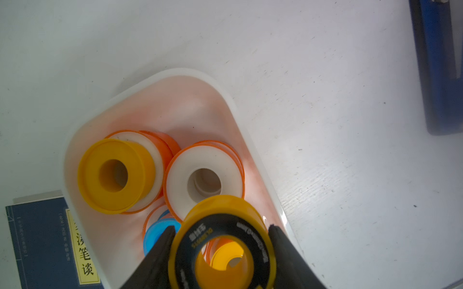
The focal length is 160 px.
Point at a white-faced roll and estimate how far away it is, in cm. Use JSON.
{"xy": [180, 180], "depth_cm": 14.2}
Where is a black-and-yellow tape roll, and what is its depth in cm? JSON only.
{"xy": [225, 208], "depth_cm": 8.0}
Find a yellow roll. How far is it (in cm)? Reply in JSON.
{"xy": [113, 174], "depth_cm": 14.0}
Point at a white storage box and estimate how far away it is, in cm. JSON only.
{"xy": [232, 104], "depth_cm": 12.2}
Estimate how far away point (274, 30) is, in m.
0.181
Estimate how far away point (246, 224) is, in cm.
7.8
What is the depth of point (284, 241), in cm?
7.8
